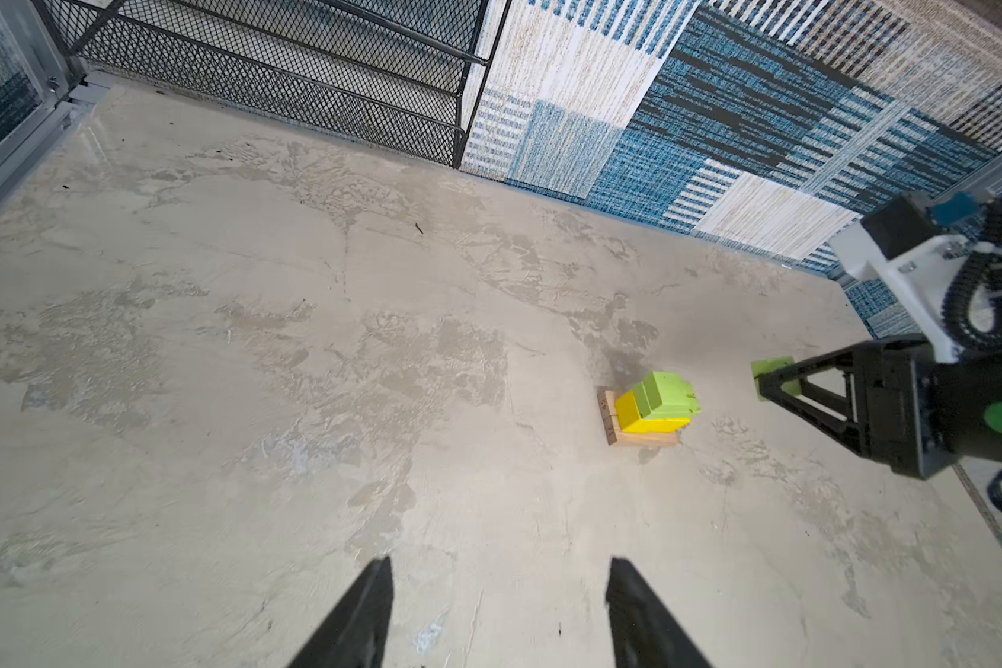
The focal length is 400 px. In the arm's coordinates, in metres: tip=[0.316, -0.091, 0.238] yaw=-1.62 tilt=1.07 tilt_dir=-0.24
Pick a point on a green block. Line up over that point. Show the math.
Green block: at (793, 389)
Going straight down, the gripper lands at: (388, 579)
Offset right in the picture ≈ 0.284 m
Offset up in the picture ≈ 0.116 m
Picture right, in the arm's axes = (cos(yaw), sin(yaw)) = (cos(-1.62), sin(-1.62)) = (-0.049, -0.999)
Picture up, in the arm's axes = (-sin(yaw), cos(yaw)) = (0.999, -0.049)
Move = offset right × picture right + offset up × picture up = 0.284 × (-0.049, -0.999) + 0.116 × (0.999, -0.049) = (0.102, -0.289) m
Goal = tip + move = (0.316, -0.091) + (0.102, -0.289) = (0.418, -0.380) m
Distance to move = √(0.102² + (-0.289)²) = 0.306 m
Lined up to begin with (within 0.02 m)? 0.306 ≥ 0.02, so no
